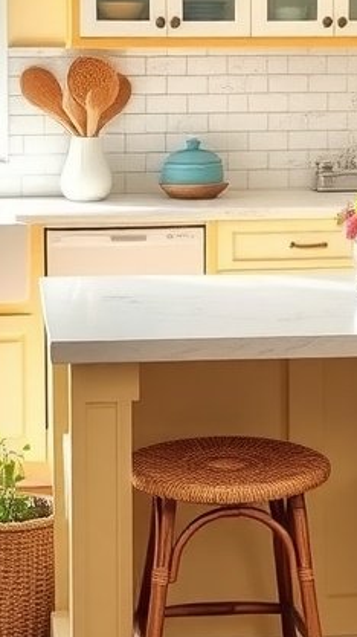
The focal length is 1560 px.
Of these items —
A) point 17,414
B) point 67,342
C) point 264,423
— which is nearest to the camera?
point 67,342

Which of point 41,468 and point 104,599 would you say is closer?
point 104,599

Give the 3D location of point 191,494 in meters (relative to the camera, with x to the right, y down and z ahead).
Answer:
(0.03, 0.32, 2.96)

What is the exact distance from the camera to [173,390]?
3.45 m

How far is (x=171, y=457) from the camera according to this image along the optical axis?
3.16 metres

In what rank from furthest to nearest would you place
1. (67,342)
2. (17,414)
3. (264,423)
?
1. (17,414)
2. (264,423)
3. (67,342)

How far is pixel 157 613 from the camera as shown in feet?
9.99

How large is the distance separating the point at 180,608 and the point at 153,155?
2.79 metres

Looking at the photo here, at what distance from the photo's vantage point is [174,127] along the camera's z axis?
5830 mm

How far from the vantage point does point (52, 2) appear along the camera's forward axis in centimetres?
567

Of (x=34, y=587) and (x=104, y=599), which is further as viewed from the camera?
(x=34, y=587)

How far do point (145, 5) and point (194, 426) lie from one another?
2370 mm

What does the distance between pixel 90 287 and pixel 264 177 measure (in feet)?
7.71

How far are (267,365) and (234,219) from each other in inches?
73.3

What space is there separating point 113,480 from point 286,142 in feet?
9.89

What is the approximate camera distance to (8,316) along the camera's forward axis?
5.23 m

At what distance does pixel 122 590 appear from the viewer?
3.13 metres

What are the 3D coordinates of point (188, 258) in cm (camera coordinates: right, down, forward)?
(3, -20, 527)

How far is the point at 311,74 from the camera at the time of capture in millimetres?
5861

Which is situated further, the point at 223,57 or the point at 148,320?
the point at 223,57

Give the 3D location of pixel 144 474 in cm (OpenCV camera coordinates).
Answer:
(-6, 30, 306)

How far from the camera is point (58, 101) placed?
5.66 m

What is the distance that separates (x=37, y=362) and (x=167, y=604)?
1956 mm
